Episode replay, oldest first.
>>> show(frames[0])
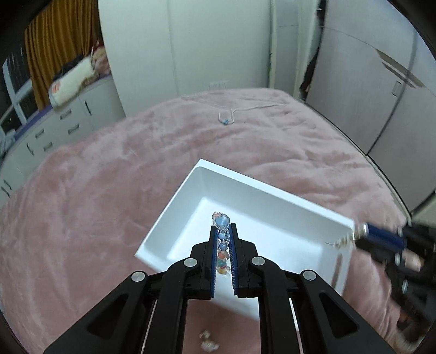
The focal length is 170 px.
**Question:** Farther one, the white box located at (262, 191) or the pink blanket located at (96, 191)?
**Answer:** the pink blanket

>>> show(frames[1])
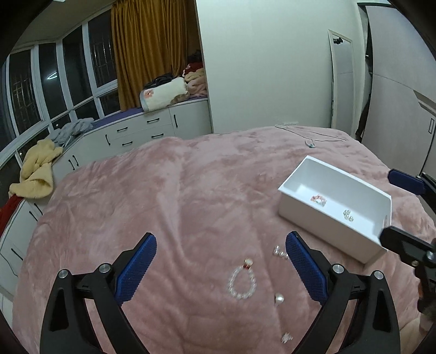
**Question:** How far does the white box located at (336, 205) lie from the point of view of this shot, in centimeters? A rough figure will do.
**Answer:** roughly 40 centimeters

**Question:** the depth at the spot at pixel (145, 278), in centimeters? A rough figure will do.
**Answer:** roughly 27 centimeters

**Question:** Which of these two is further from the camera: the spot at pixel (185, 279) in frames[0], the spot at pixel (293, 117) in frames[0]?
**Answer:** the spot at pixel (293, 117) in frames[0]

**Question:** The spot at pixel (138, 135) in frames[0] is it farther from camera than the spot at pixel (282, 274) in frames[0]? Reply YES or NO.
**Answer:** YES

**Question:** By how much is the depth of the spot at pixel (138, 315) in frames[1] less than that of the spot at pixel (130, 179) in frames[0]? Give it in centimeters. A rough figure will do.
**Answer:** 15 centimeters

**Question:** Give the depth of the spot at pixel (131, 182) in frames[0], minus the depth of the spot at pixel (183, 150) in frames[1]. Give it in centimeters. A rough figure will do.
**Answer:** -33 centimeters

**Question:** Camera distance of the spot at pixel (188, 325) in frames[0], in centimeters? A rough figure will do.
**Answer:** roughly 21 centimeters

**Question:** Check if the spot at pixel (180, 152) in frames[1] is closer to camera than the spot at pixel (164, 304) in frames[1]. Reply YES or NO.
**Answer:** NO

